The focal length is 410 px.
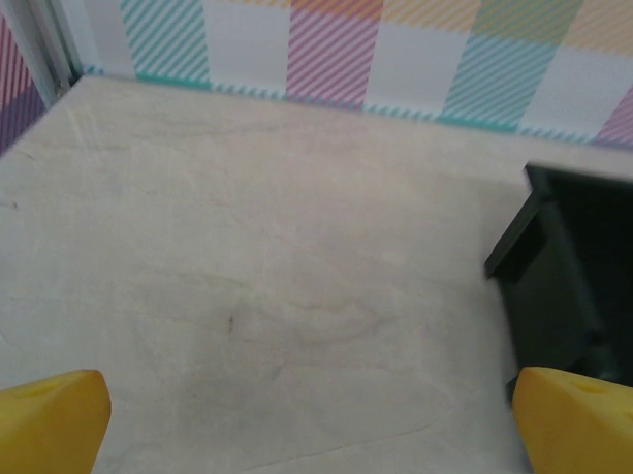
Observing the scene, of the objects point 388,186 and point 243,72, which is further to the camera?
point 243,72

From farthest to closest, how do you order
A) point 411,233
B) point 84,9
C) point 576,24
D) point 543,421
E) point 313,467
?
point 84,9
point 576,24
point 411,233
point 313,467
point 543,421

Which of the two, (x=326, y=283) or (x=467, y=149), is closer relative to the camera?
(x=326, y=283)

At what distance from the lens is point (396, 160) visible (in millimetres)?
377

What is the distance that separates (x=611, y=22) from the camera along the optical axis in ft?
1.218

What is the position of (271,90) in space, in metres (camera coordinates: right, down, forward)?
(-0.050, -0.163, 0.449)

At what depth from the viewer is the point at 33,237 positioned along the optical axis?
0.917ft

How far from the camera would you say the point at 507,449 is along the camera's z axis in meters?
0.219

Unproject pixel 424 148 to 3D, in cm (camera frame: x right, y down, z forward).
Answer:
(10.5, -8.6, 39.4)

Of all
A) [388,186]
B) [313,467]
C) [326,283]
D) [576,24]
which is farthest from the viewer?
[576,24]

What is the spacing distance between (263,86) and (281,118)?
6.8cm

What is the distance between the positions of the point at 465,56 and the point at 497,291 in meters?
0.248

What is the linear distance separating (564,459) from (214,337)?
20.0cm

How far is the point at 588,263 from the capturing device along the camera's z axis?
0.308 metres

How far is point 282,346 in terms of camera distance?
0.245 meters

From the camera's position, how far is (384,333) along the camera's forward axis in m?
0.258

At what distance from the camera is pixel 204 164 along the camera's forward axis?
1.142 feet

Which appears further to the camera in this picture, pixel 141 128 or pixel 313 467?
pixel 141 128

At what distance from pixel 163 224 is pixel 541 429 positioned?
27.2 centimetres

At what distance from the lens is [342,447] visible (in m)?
0.211

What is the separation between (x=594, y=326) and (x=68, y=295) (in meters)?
0.290

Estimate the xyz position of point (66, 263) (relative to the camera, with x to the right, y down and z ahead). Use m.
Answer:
(-0.169, 0.018, 0.268)

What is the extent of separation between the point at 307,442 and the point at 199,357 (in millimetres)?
77
